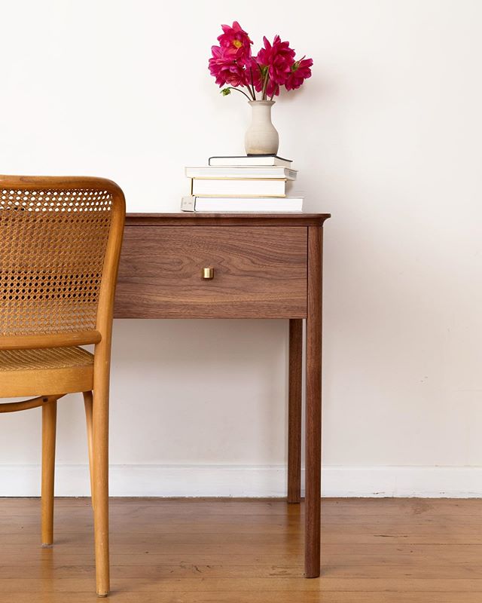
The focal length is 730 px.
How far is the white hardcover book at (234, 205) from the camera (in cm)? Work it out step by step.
Opposite edges: (180, 204), (303, 206)
Actual size ≈ 28.4 cm
Apparent size = √((303 − 180)² + (206 − 204)²) = 123 px
Distance = focal length × actual size / apparent size = 730 × 28.4 / 123 = 168.6 cm
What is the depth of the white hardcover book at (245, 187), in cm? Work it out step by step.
Opposite edges: (190, 188), (286, 188)
Actual size ≈ 22.3 cm
Apparent size = 286 − 190 = 96 px
Distance = focal length × actual size / apparent size = 730 × 22.3 / 96 = 169.6 cm
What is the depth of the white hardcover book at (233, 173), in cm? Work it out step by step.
Opposite edges: (185, 172), (296, 173)
Actual size ≈ 26.2 cm
Apparent size = √((296 − 185)² + (173 − 172)²) = 111 px
Distance = focal length × actual size / apparent size = 730 × 26.2 / 111 = 172.3 cm
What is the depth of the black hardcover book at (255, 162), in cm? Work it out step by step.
Opposite edges: (208, 160), (292, 161)
Actual size ≈ 20.3 cm
Apparent size = √((292 − 208)² + (161 − 160)²) = 84 px
Distance = focal length × actual size / apparent size = 730 × 20.3 / 84 = 176.4 cm
